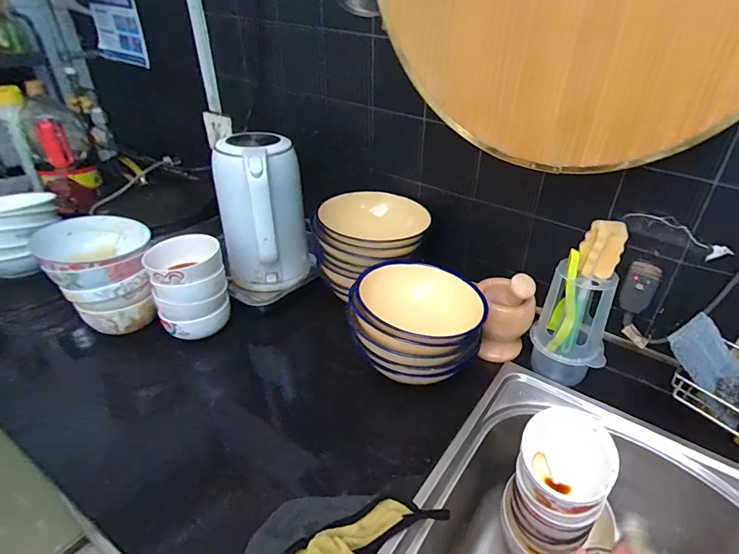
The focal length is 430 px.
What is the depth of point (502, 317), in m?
0.669
